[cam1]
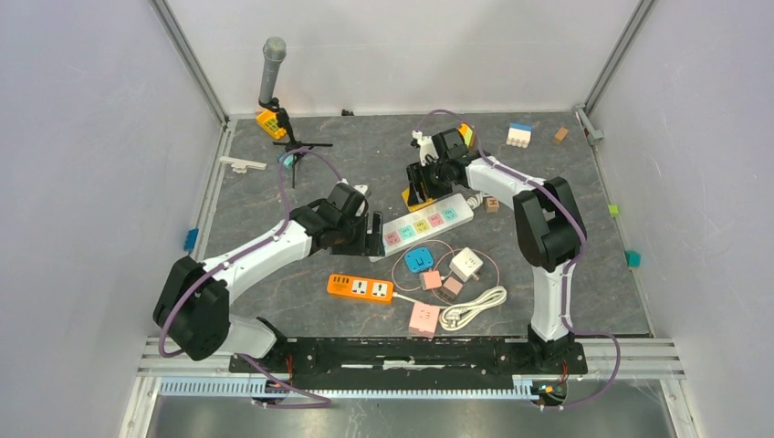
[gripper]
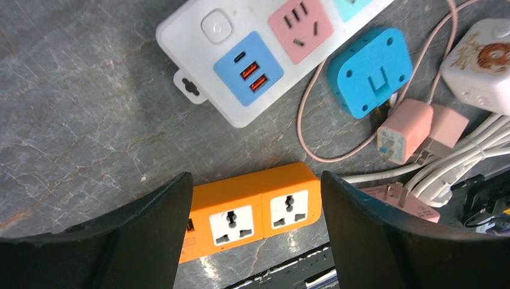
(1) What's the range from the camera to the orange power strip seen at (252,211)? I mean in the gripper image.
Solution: about 207 millimetres
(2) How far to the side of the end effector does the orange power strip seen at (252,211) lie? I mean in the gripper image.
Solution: left: 3 millimetres
